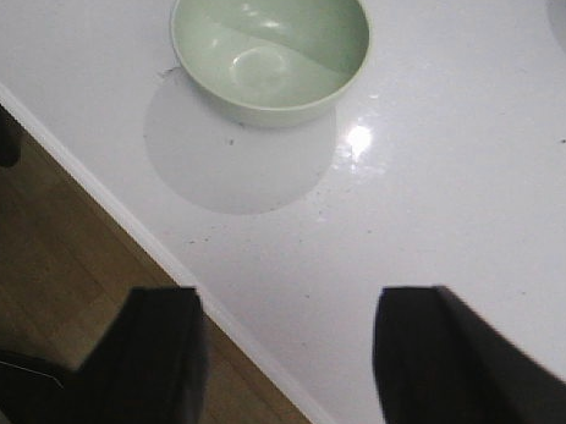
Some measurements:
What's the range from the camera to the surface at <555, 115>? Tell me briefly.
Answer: Roughly 0.456 m.
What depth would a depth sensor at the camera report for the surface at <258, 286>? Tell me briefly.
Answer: Somewhere near 0.378 m.
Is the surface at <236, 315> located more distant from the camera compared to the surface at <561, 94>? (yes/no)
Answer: no
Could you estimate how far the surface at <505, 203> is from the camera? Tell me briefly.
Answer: It's about 0.420 m away.
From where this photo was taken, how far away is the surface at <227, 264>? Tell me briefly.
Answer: Its depth is about 0.383 m.
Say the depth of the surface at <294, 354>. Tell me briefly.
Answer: 0.364 m from the camera.
